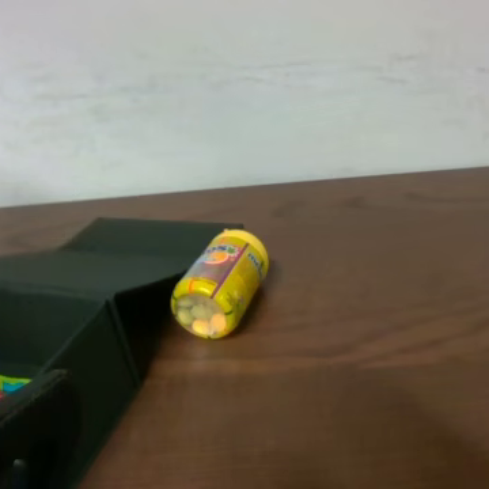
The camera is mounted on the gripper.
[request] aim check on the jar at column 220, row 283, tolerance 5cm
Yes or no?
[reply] No.
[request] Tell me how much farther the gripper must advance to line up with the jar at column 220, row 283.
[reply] Around 0.216m.
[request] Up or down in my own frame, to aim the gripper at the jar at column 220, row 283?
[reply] Down.
